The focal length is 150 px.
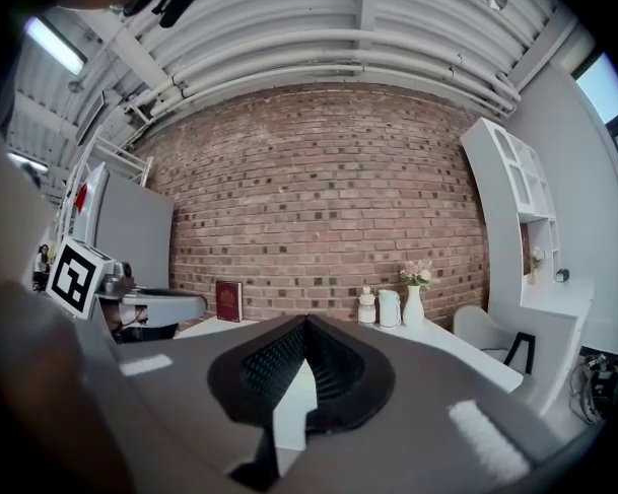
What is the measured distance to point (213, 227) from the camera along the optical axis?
2.813 ft

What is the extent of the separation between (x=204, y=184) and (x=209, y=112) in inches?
32.40

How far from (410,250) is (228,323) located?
1058 mm

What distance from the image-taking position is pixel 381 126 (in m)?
0.81

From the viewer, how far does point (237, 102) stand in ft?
3.07

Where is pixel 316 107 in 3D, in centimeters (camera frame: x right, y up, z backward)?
(5.3, 100.0, -85.8)

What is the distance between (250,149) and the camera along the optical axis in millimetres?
874

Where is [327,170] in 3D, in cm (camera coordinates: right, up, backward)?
(10.5, 43.5, -81.6)

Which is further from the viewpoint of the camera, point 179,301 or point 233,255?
point 233,255

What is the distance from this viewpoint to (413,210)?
29.79 inches

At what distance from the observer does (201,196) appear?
2.902ft

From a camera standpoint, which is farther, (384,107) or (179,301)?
(384,107)

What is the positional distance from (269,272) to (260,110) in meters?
1.20

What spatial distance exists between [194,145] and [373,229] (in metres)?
1.49

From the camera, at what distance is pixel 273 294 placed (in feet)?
2.62

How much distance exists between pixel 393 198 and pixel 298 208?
53.1 cm

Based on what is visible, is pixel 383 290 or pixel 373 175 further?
pixel 373 175

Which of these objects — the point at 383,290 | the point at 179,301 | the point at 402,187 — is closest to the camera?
the point at 179,301

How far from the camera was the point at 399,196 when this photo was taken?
769 millimetres

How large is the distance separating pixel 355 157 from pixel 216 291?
43.96 inches

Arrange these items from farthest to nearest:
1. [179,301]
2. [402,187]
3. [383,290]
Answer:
1. [402,187]
2. [383,290]
3. [179,301]

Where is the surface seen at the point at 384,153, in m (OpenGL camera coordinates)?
(0.461, 0.566, -0.791)

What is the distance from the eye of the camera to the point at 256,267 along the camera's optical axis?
0.82 meters
